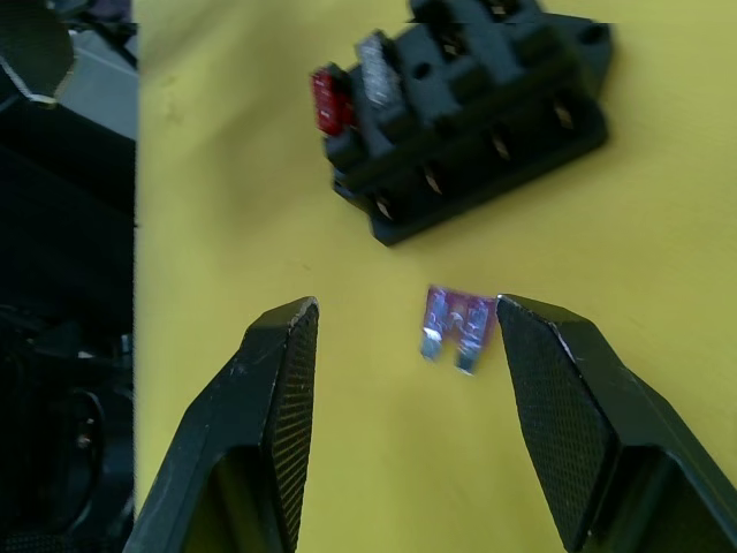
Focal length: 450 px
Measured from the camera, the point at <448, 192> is 5 inches away.
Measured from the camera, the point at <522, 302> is 4 inches away.
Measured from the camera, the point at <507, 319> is 4 inches away.
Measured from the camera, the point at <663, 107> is 4 inches away.
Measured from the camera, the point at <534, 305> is 3 inches away.
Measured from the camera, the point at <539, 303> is 3 inches away.
